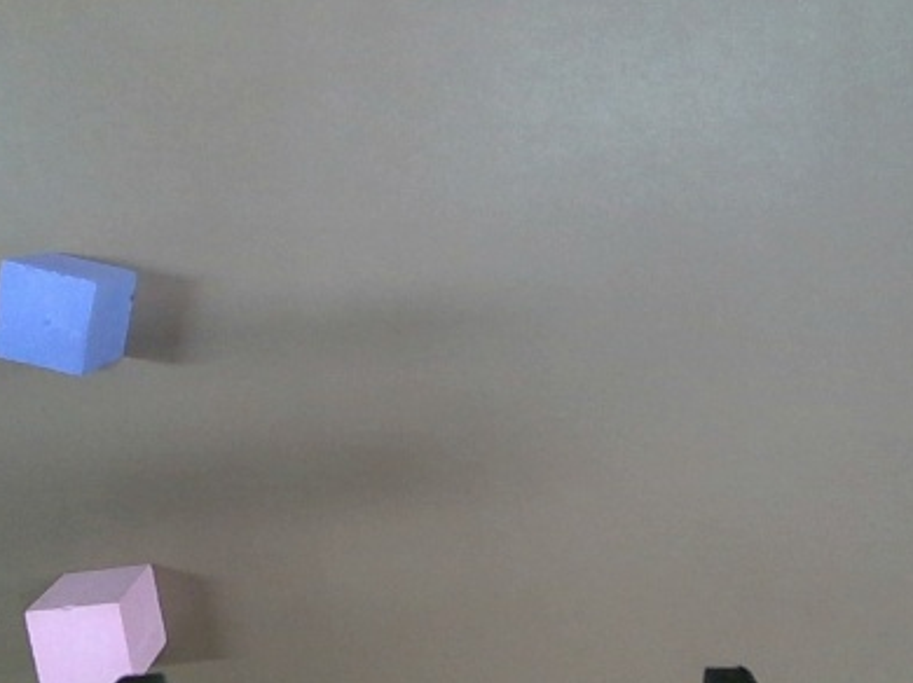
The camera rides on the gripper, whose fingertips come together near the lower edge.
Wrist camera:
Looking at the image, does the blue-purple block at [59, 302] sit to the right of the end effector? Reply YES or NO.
NO
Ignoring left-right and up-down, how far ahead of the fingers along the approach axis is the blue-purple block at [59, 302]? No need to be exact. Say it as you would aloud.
thirty-seven centimetres
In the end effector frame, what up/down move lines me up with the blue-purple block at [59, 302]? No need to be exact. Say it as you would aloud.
up five centimetres
